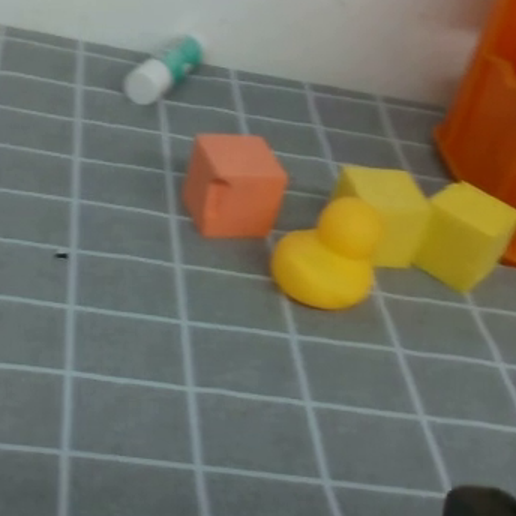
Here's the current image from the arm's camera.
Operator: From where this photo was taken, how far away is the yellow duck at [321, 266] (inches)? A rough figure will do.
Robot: 17 inches
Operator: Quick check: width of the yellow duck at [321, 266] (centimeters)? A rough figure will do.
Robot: 4 centimeters
